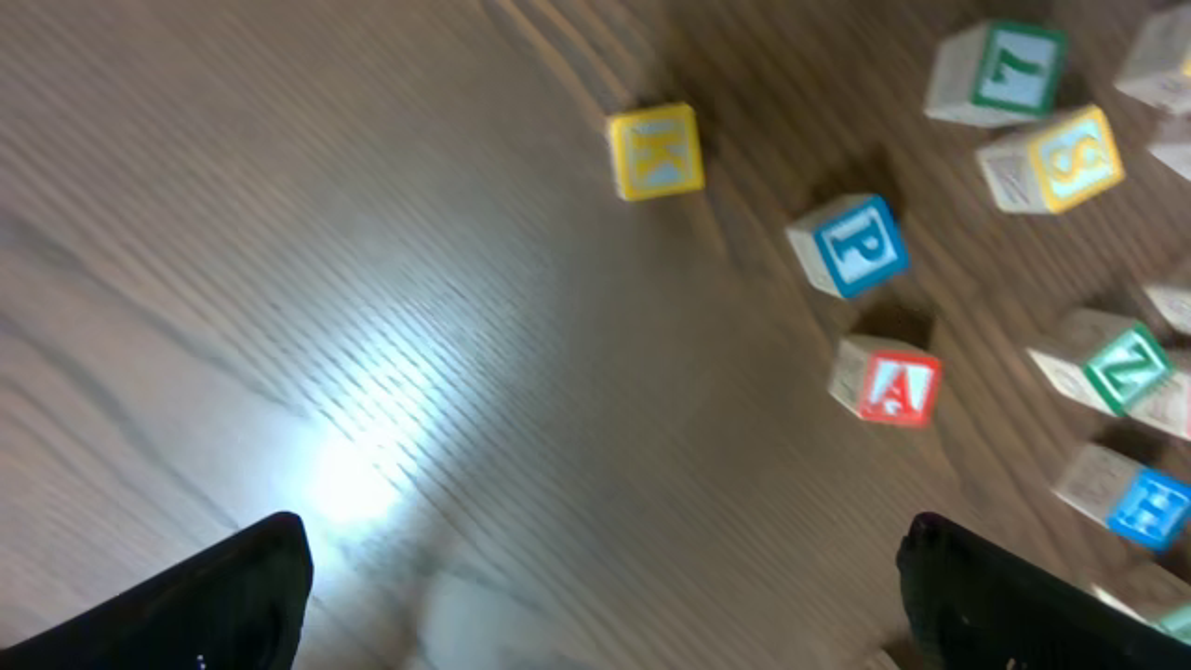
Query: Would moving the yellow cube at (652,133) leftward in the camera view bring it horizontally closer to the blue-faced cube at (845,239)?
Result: no
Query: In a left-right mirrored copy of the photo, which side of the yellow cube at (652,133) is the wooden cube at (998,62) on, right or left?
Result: left
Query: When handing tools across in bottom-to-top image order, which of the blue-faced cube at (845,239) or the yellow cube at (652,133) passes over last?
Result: the yellow cube
